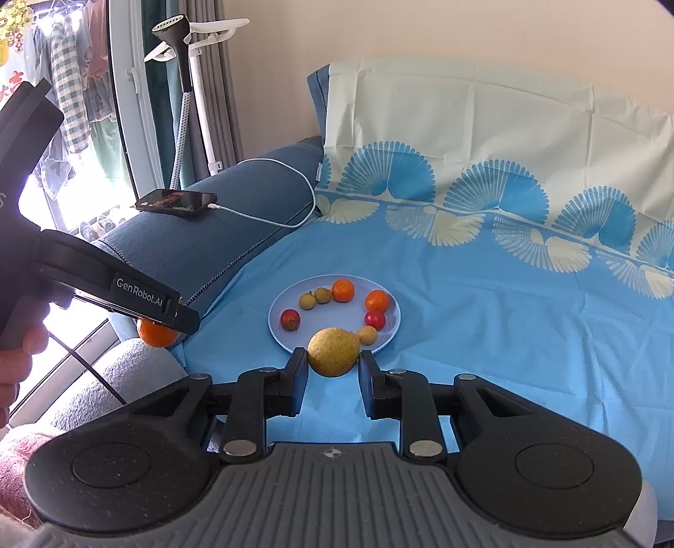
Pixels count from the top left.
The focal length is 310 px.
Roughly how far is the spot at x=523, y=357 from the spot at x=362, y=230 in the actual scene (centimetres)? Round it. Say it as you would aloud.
Forty-six centimetres.
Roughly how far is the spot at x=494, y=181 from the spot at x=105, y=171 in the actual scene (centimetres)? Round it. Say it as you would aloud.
Two hundred thirty-seven centimetres.
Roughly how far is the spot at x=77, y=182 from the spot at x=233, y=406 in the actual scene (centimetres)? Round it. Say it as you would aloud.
Two hundred forty-five centimetres.
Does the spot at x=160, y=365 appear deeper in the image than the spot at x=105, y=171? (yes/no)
No.
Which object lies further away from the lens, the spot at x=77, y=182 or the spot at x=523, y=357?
The spot at x=77, y=182.
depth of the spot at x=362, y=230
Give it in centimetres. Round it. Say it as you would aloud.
Seventy-three centimetres.
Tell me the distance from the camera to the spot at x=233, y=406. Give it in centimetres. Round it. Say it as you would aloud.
Seven centimetres.
